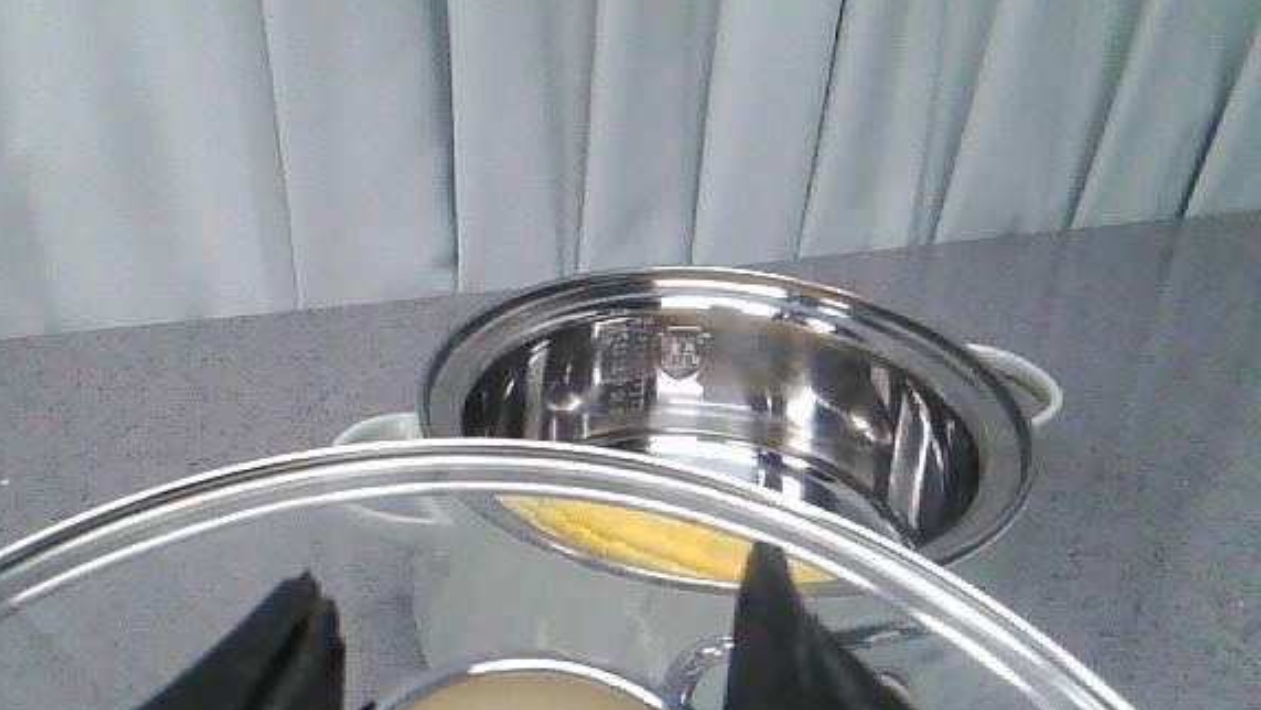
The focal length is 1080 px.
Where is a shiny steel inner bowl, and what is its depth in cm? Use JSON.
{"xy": [792, 386], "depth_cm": 51.7}
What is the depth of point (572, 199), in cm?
79.6
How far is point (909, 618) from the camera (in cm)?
18.9
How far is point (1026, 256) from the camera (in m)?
0.893
